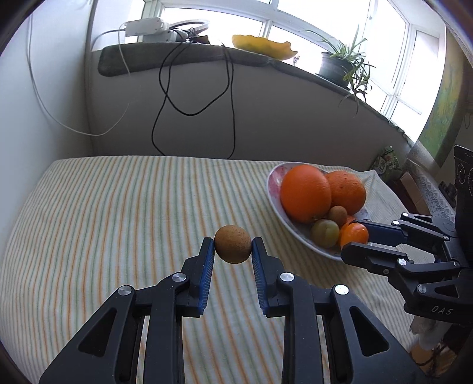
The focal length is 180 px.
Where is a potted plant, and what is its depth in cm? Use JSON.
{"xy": [345, 66], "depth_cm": 36.6}
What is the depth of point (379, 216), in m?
0.29
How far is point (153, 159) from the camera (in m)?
0.26
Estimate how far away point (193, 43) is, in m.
0.30
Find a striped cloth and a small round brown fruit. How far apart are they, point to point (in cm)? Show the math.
Striped cloth: at (100, 224), depth ≈ 16.5 cm
Small round brown fruit: at (232, 240), depth ≈ 11.4 cm
Gap in the image plane ≈ 15.0 cm
Depth gap = 16.5 - 11.4 = 5.1 cm
Distance = √(gap in the image plane² + depth gap²) = √(15.0² + 5.1²) = 15.8 cm
